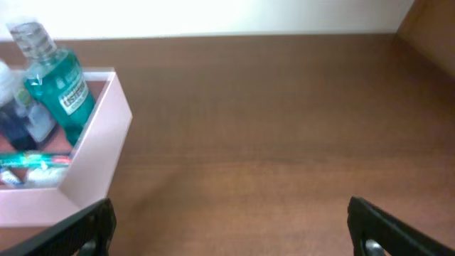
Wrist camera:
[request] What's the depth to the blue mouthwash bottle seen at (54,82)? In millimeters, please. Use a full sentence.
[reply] From where the picture was taken, the blue mouthwash bottle seen at (54,82) is about 273 millimetres away.
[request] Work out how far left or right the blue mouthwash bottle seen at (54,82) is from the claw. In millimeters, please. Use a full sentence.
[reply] In the left-right direction, the blue mouthwash bottle seen at (54,82) is displaced from the claw by 206 millimetres left.
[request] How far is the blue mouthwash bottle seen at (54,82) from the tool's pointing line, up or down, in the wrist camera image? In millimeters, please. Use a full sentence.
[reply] To bring the jaws onto the blue mouthwash bottle seen at (54,82) vertically in the wrist view, the gripper should travel 7 millimetres up.
